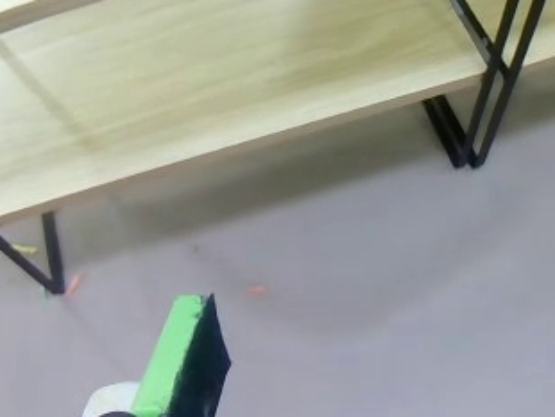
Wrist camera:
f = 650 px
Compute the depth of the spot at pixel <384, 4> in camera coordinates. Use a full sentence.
The range from the camera to the spot at pixel <384, 4> is 50.3 cm.

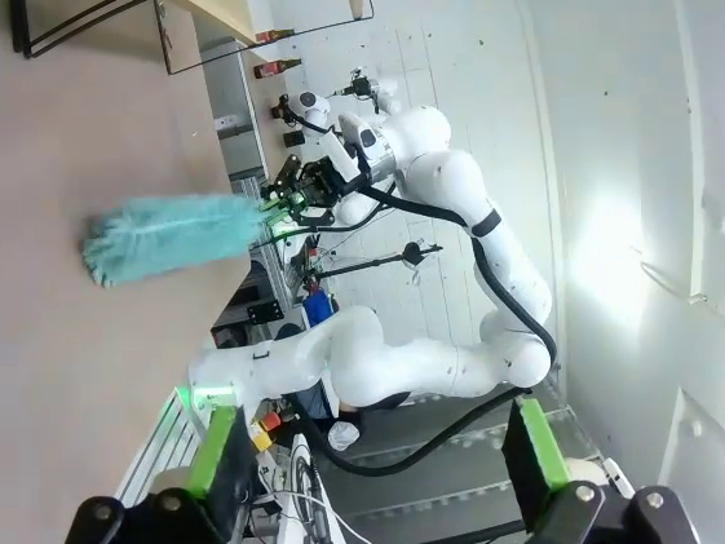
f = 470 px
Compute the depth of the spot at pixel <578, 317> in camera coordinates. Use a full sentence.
The range from the camera to the spot at pixel <578, 317> is 274.7 cm.

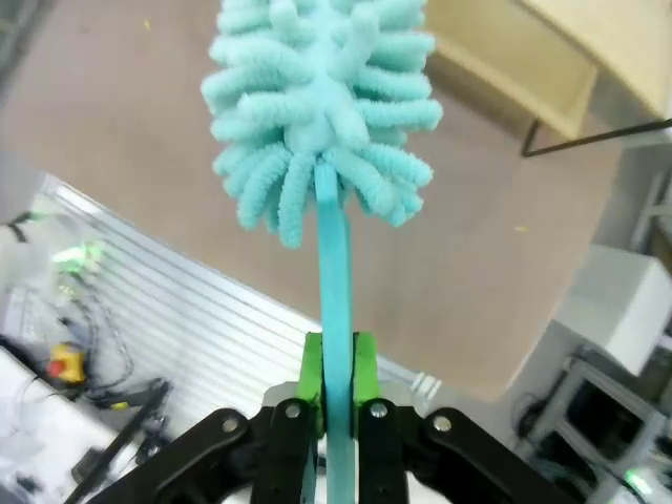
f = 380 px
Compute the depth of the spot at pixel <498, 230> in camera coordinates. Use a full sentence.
The range from the camera to the spot at pixel <498, 230> is 60.7 cm.

